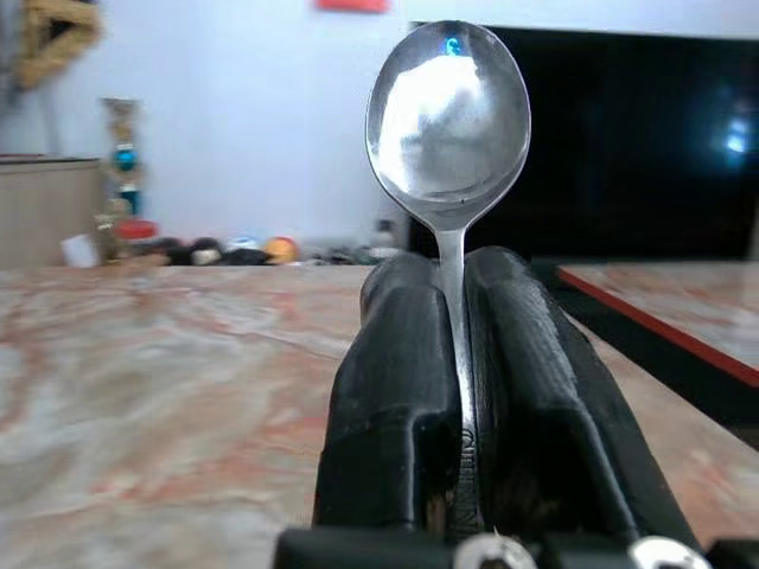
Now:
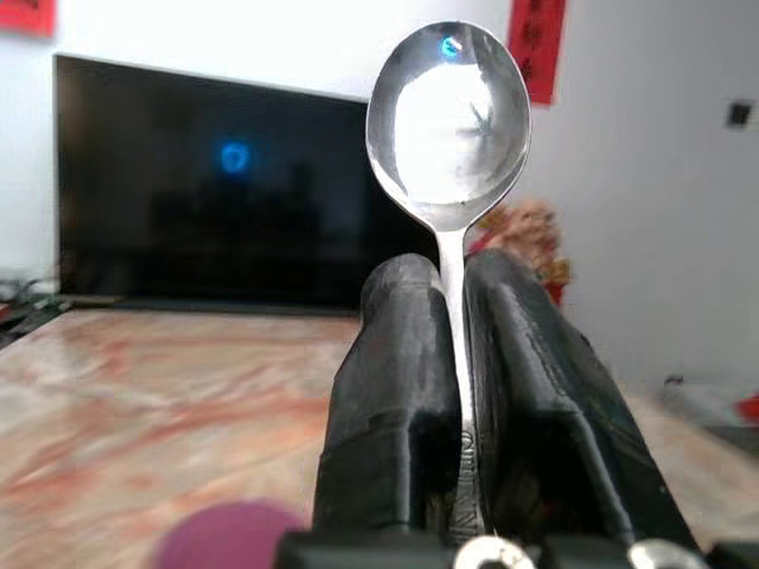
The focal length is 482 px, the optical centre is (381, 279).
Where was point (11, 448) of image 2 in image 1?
[250, 390]
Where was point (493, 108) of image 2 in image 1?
moved
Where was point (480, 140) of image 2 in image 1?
moved
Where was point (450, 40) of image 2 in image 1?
moved
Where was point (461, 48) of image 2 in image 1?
moved
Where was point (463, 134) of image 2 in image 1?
moved
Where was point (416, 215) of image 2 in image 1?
moved
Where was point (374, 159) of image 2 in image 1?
moved
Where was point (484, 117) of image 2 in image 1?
moved
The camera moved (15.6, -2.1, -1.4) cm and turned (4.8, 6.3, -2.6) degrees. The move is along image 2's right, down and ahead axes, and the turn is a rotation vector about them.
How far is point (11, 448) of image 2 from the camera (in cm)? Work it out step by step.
Same point in image 1: (250, 390)
Lens distortion: small
Without the rotation = (250, 390) rotated by (-4.8, -6.3, 2.6) degrees = (181, 431)
Shift in x = 181 - 11 = 170 px
Pixels from centre = 181 - 381 = -200 px
Depth = (focal length * move right - pixels from centre * move ahead) / shift = (482 * 15.6 - (-200) * (-1.4)) / 170 = (7519.2 - 280) / 170 = 7239.2 / 170 = 42.6 cm
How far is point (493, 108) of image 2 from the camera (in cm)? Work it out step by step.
Same point in image 1: it moved, so can't triangulate
Depth by eye ≈ 11.6 cm
